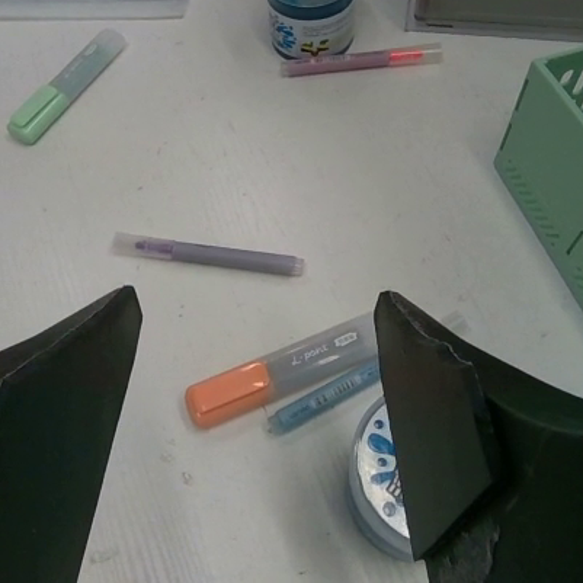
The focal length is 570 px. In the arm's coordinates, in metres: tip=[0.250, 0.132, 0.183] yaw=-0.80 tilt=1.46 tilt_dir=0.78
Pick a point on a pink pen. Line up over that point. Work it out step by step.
Pink pen: pixel (422, 53)
Where the gripper would land: (284, 454)
Gap right in the picture ≈ 0.102 m
Gap up in the picture ≈ 0.279 m
Picture right, in the arm's axes = (cos(yaw), sin(yaw)) = (cos(-0.80), sin(-0.80)) = (0.697, -0.717)
Picture up, in the arm's axes = (-sin(yaw), cos(yaw)) = (0.717, 0.697)
Move = gap right × picture right + gap up × picture up = 0.102 × (0.697, -0.717) + 0.279 × (0.717, 0.697) = (0.271, 0.121) m
Target = tip + move = (0.250, 0.132) + (0.271, 0.121) = (0.521, 0.253) m
Distance to move = √(0.271² + 0.121²) = 0.297 m
Lined up already (within 0.02 m)? 0.297 ≥ 0.02, so no
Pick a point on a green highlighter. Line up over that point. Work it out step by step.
Green highlighter: pixel (54, 96)
Where the gripper would land: (284, 454)
Gap right in the picture ≈ -0.170 m
Gap up in the picture ≈ 0.250 m
Picture right, in the arm's axes = (cos(yaw), sin(yaw)) = (cos(-0.80), sin(-0.80)) = (0.697, -0.717)
Picture up, in the arm's axes = (-sin(yaw), cos(yaw)) = (0.717, 0.697)
Move = gap right × picture right + gap up × picture up = -0.170 × (0.697, -0.717) + 0.250 × (0.717, 0.697) = (0.061, 0.296) m
Target = tip + move = (0.250, 0.132) + (0.061, 0.296) = (0.311, 0.428) m
Distance to move = √(0.061² + 0.296²) = 0.302 m
Lined up already (within 0.02 m)? 0.302 ≥ 0.02, so no
